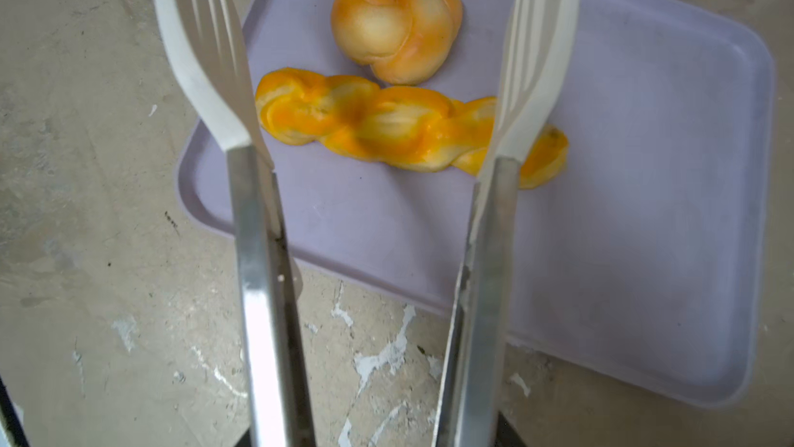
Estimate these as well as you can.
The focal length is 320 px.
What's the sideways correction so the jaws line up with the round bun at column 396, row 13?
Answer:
The lateral move that lines the hand up with the round bun at column 396, row 13 is 10 mm right.
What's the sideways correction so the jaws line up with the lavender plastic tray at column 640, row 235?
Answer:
The lateral move that lines the hand up with the lavender plastic tray at column 640, row 235 is 182 mm right.
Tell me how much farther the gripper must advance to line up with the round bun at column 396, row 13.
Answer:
Projected onto the approach axis, the distance from the fingertips to the round bun at column 396, row 13 comes to 174 mm.
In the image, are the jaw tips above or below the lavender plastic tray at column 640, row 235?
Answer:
In the image, the jaw tips are below the lavender plastic tray at column 640, row 235.
